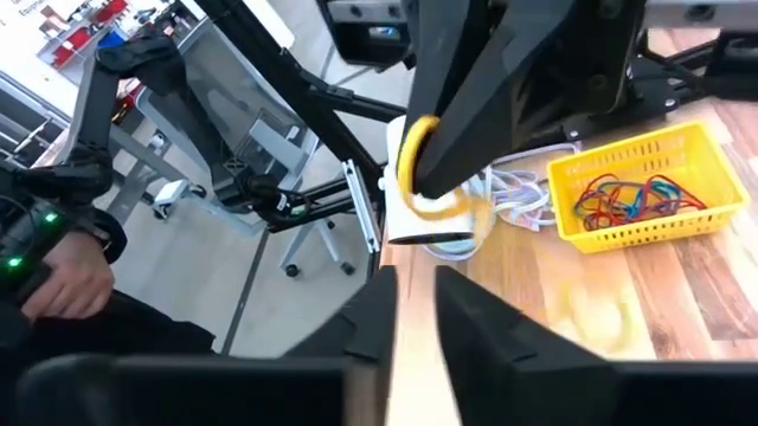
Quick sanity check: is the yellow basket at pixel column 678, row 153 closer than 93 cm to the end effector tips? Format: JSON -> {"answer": true}
